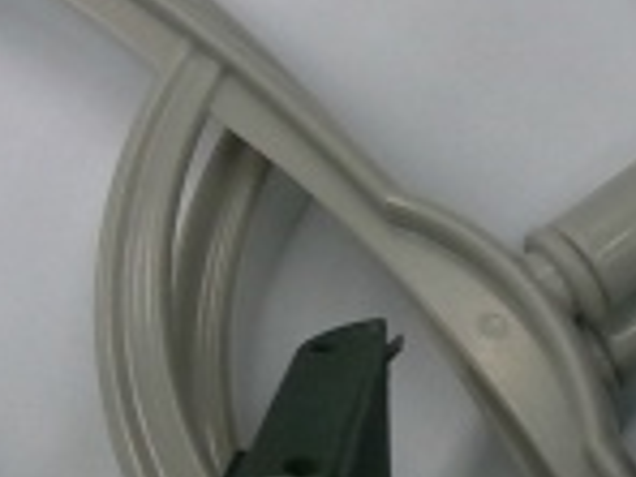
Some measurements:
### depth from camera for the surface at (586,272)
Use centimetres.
Somewhere near 10.9 cm.

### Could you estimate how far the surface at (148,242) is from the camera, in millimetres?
Around 136 mm.

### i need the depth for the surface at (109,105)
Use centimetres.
Somewhere near 16.7 cm.

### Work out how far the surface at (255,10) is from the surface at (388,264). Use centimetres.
I get 6.5 cm.

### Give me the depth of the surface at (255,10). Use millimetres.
166 mm.

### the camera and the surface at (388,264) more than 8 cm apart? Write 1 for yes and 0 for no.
1

